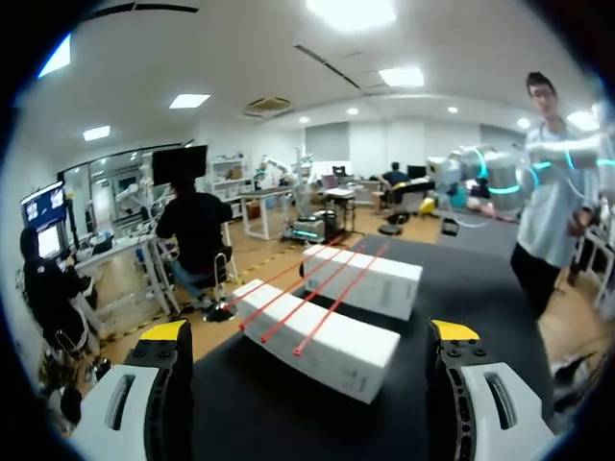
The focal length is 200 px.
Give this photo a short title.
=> Robot gripper in a busy lab
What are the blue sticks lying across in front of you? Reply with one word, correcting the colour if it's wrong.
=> Red
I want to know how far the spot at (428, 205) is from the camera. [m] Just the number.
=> 0.43
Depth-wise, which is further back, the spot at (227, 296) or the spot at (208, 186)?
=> spot at (208, 186)
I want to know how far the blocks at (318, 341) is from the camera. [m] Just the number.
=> 0.23
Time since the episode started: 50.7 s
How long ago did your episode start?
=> Your episode started 50.7 s ago.
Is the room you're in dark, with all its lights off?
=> No, the ceiling lights are on.
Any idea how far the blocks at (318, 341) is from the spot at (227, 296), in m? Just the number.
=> 1.80
